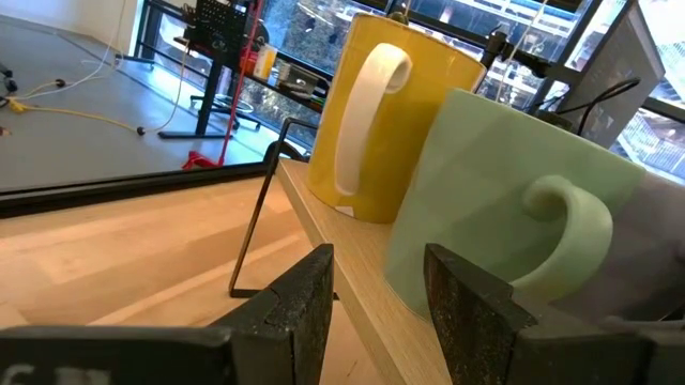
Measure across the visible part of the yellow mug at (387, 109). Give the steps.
Real span ≈ 11.5 cm
Opposite edges: (342, 207), (423, 33)
Apparent span = √((423 - 342)² + (207 - 33)²) = 192 px
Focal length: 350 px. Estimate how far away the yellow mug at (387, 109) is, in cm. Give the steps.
Distance from the camera = focal length × real span / apparent span = 350 × 11.5 / 192 = 21.0 cm
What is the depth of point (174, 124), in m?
3.199
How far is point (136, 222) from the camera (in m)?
0.376
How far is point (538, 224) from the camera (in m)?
0.126
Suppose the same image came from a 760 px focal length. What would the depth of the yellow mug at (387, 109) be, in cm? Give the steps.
Distance from the camera = focal length × real span / apparent span = 760 × 11.5 / 192 = 45.5 cm
